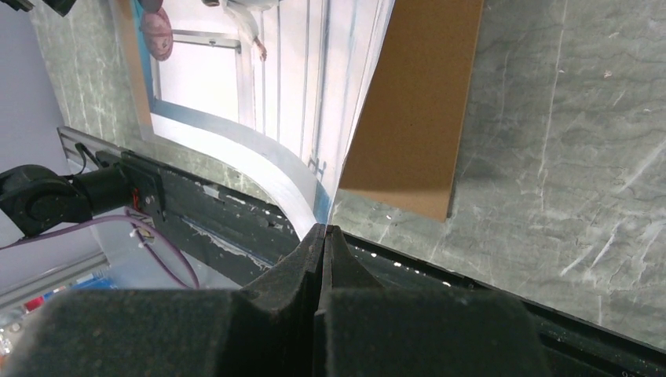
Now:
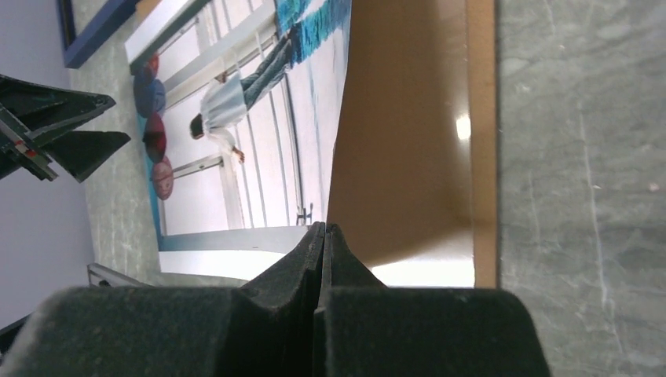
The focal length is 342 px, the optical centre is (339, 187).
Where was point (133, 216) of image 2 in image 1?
[103, 77]
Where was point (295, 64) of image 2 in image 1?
out of view
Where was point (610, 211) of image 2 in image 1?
[568, 96]
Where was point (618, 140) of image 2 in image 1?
[594, 28]
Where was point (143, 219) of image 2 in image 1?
[114, 81]
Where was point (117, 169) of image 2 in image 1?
[74, 21]
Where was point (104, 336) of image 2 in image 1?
on the gripper
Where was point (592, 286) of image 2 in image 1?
[536, 159]
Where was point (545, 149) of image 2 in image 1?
[528, 32]
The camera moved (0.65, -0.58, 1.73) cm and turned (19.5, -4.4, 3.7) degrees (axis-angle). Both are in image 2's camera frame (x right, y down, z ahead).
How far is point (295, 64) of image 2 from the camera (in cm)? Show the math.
Same point in image 1: out of view, so can't triangulate
Depth ≈ 24.4 cm
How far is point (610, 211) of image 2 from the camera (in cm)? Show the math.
Same point in image 1: (568, 96)
Lens distortion: small
Corrected for the turn = (568, 96) rotated by (-19.5, 4.4, -3.7) degrees = (595, 197)
Disparity in x = 595 - 610 = -15 px
Pixels from centre = 595 - 339 = 256 px
Depth = (focal length · move right - pixels from centre · move ahead) / disparity = (342 · 0.65 - 256 · 1.73) / (-15) = (222.3 - 442.88) / (-15) = -220.58 / (-15) = 14.7 cm
